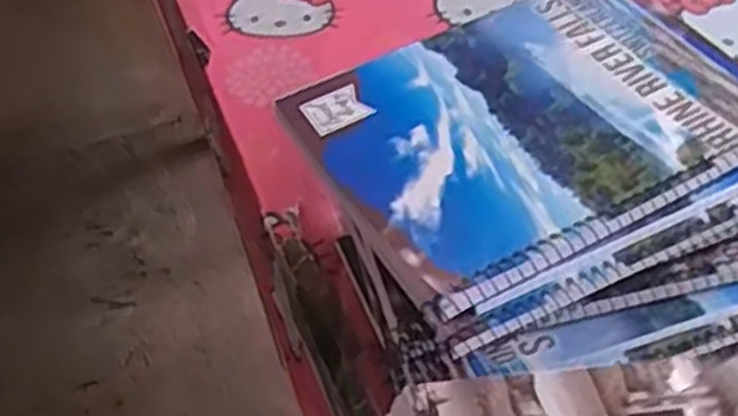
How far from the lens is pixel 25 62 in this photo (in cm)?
160.5

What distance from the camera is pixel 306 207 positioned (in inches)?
20.41

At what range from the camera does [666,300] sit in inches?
15.52

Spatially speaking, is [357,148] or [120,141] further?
[120,141]

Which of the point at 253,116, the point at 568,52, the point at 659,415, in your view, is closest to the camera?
the point at 659,415

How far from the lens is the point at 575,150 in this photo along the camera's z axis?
408mm

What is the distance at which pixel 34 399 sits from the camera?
4.781ft

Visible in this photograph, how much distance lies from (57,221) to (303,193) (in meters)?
1.330

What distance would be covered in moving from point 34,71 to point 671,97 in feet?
4.733

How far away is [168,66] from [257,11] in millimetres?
1131

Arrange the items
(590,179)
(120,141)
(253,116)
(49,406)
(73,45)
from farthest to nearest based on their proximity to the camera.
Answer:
(120,141)
(73,45)
(49,406)
(253,116)
(590,179)

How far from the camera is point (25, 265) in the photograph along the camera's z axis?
5.505 ft

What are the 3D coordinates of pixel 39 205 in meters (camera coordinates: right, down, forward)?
(-0.662, -0.004, 1.756)

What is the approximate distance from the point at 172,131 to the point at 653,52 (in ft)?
5.129

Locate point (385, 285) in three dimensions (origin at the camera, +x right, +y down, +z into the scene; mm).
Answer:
(8, 35, 402)

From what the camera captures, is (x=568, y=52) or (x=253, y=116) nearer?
(x=568, y=52)

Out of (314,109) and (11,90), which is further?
(11,90)

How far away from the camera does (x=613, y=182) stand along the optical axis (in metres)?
0.391

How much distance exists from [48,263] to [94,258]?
99 millimetres

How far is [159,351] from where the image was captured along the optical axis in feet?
4.875

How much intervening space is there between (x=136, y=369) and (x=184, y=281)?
0.644 feet

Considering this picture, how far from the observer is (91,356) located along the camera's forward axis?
1.494m

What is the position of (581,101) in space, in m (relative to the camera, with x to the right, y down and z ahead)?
(0.102, -0.051, 0.429)
